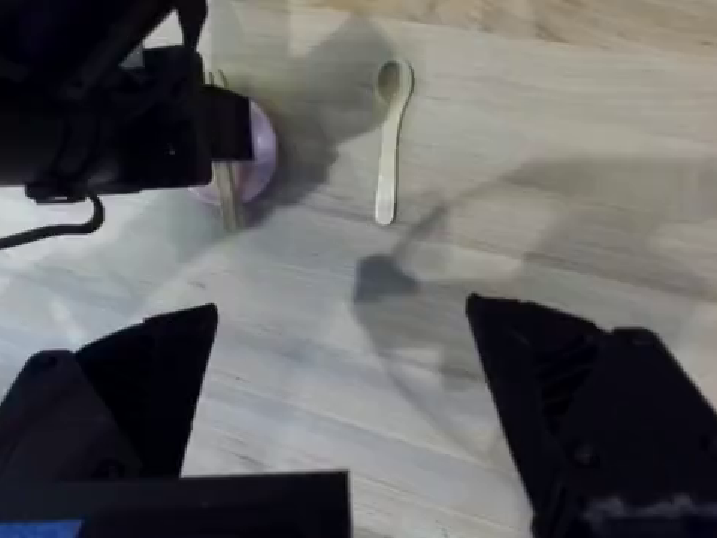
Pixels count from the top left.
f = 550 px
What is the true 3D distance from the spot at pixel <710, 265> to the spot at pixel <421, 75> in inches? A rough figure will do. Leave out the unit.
8
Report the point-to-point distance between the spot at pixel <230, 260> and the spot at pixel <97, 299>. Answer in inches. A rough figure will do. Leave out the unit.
5
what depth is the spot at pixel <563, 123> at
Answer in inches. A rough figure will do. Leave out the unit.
14
